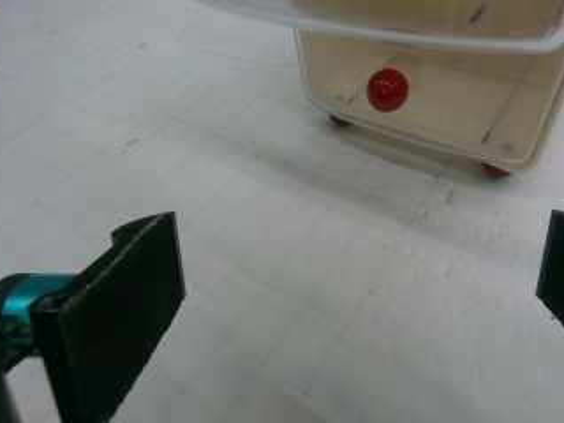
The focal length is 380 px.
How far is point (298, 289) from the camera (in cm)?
16.3
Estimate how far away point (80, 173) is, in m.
0.232
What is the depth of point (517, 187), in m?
0.186
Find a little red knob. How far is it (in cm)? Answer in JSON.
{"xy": [388, 90], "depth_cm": 15.4}
